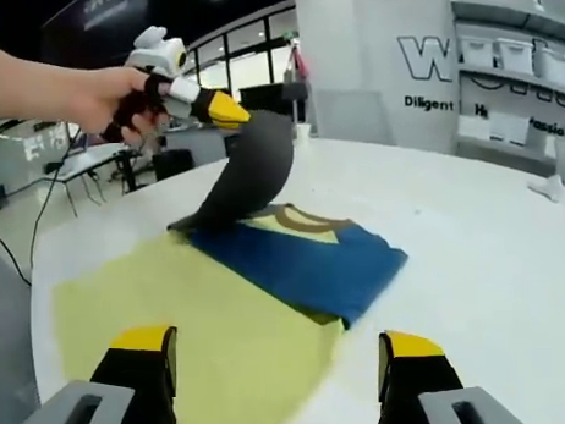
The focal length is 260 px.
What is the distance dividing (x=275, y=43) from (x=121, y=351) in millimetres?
4222

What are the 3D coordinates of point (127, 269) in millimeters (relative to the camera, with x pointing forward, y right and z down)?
(336, -234, 87)

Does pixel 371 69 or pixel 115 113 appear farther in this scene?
pixel 371 69

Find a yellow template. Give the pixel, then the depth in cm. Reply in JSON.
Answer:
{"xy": [188, 331], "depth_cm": 23.3}

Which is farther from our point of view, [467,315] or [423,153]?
[423,153]

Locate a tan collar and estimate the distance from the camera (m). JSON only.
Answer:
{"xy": [305, 220], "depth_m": 0.428}

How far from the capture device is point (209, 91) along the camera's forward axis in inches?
10.03

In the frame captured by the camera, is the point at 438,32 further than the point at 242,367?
Yes

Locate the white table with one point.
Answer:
[503, 275]

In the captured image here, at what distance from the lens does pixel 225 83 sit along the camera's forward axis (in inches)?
168.13

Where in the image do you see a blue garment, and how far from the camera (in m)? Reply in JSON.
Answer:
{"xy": [297, 259], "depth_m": 0.330}

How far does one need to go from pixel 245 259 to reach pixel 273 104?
304.4 cm

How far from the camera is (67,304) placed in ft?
0.84

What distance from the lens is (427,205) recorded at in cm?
45.2

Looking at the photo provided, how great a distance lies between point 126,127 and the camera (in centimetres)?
25.7

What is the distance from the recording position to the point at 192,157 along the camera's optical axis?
259.6 cm

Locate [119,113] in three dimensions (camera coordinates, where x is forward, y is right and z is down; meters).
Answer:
(0.248, -0.194, -0.120)

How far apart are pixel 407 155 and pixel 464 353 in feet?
2.54

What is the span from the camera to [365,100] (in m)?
1.28

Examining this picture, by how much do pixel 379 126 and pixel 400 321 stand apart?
1271 mm

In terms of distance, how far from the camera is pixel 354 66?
227.0 centimetres
